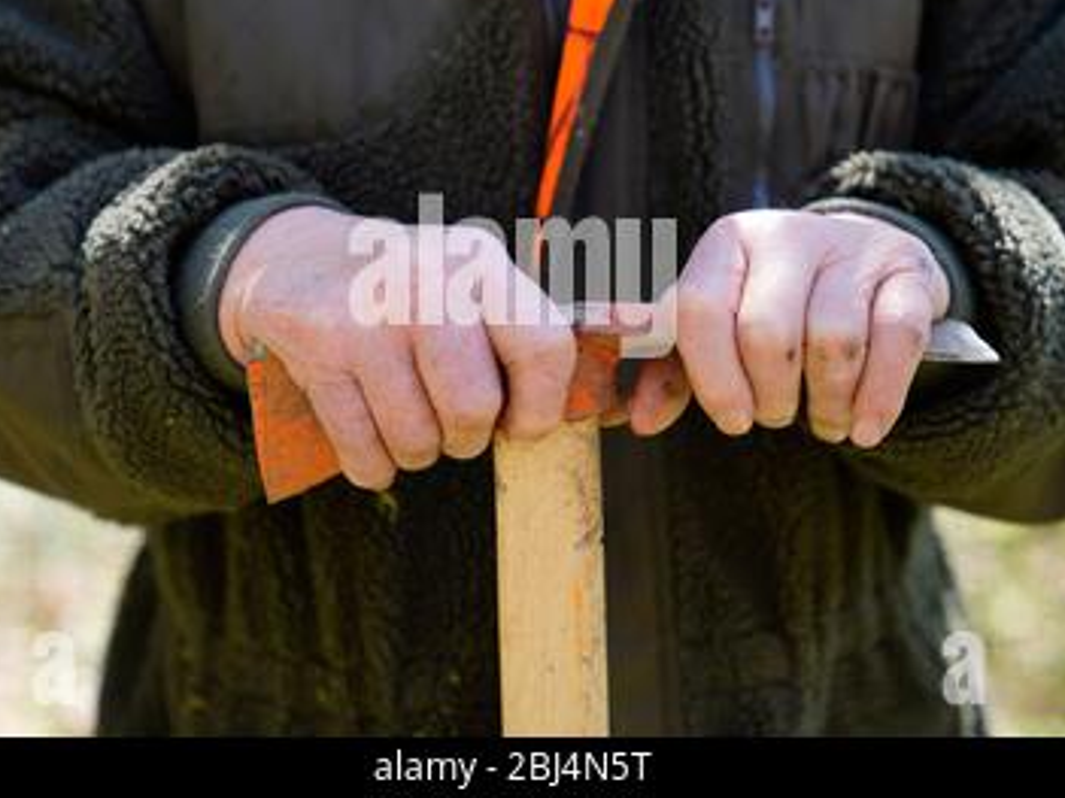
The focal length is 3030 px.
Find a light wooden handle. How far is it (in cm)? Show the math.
Pixel: (550, 584)
Opposite edges: (550, 435), (553, 735)
Size in the image = sqrt((553 - 550)**2 + (735 - 435)**2) = 300 px
Real size ~ 11.3 cm
Depth = focal length * real size / size in the image = 3030 * 11.3 / 300 = 114.1 cm
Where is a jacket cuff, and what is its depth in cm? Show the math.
Pixel: (216, 268)
Opposite edges: (192, 350), (259, 198)
Size in the image = sqrt((259 - 192)**2 + (350 - 198)**2) = 166 px
Real size ~ 6.5 cm
Depth = focal length * real size / size in the image = 3030 * 6.5 / 166 = 118.6 cm
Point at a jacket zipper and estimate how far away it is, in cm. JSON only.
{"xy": [766, 77], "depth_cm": 131.3}
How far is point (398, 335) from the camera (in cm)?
111.3
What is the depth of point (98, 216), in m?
1.233
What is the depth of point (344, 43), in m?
1.313
